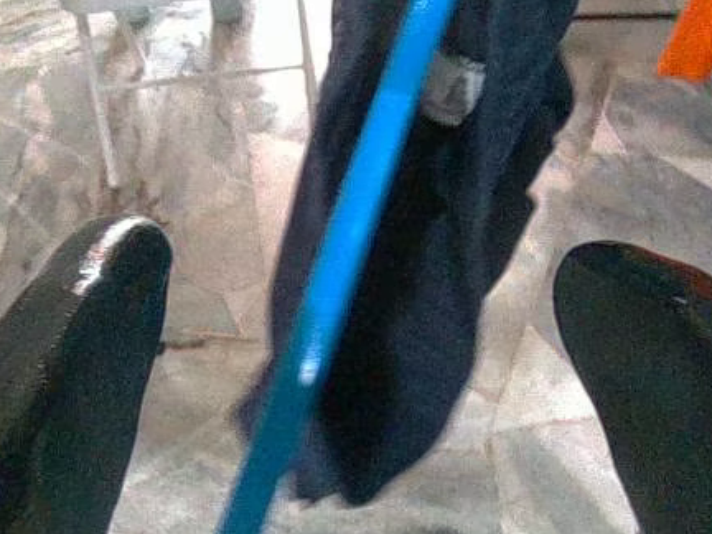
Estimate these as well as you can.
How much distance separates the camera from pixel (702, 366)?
About 0.072 m.
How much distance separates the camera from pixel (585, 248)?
About 0.095 m.
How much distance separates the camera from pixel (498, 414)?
About 0.941 m.
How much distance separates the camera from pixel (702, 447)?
About 0.073 m.
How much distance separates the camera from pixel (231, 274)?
About 1.099 m.
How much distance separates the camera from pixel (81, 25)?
About 1.123 m.
